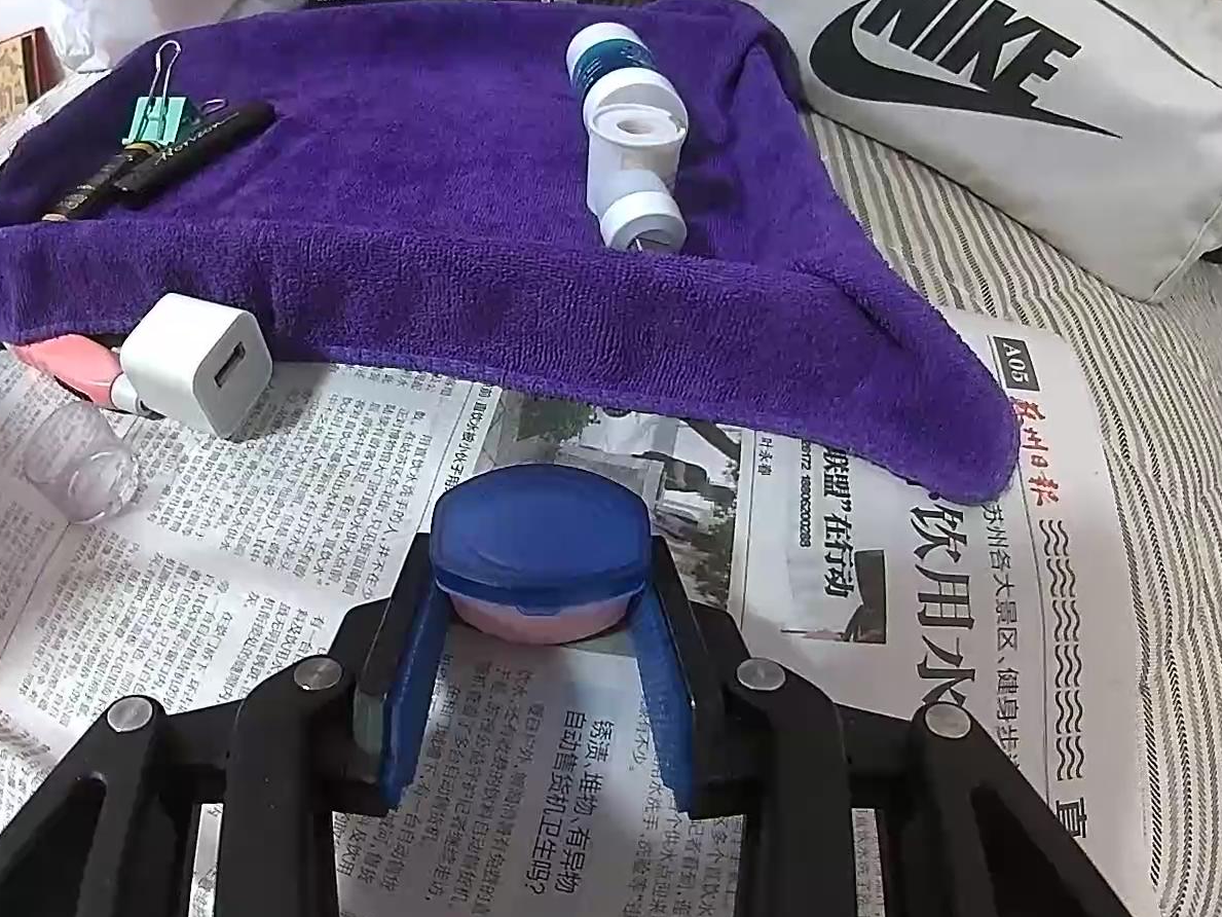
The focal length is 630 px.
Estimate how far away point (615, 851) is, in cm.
8.8
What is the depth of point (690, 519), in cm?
13.5
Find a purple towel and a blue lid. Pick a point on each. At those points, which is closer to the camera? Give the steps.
Purple towel: pixel (758, 328), depth ≈ 13.1 cm
Blue lid: pixel (529, 537), depth ≈ 9.8 cm
Depths: 9.8 < 13.1
Answer: blue lid
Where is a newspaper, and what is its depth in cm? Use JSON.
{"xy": [535, 880], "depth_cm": 8.4}
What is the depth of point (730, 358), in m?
0.137
